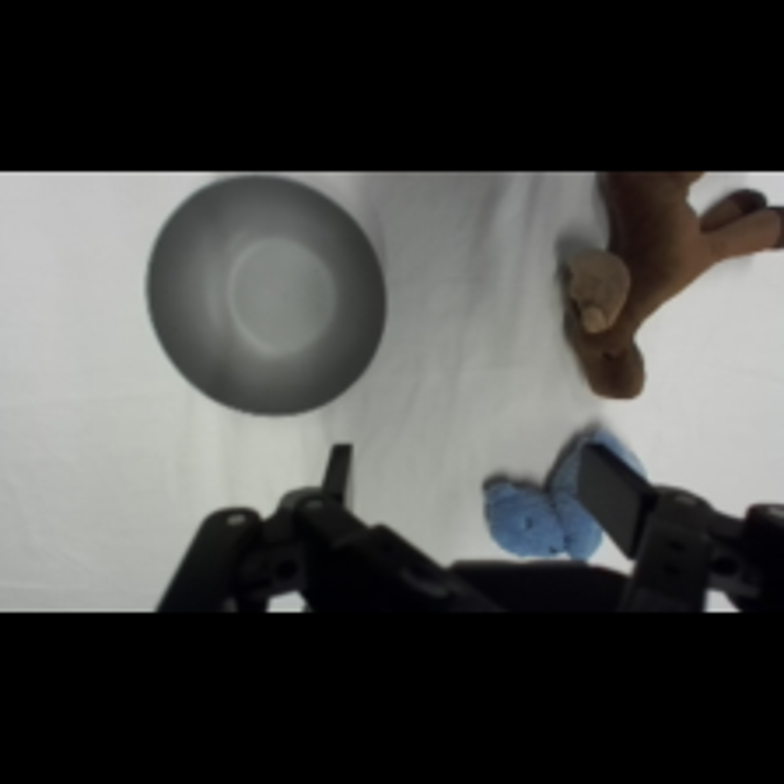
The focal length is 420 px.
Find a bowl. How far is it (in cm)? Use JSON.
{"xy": [267, 292], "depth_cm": 36.3}
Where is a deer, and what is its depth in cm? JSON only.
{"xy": [656, 264], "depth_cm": 31.6}
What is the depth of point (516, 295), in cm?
37.0
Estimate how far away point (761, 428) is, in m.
0.409
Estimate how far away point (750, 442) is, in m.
0.413
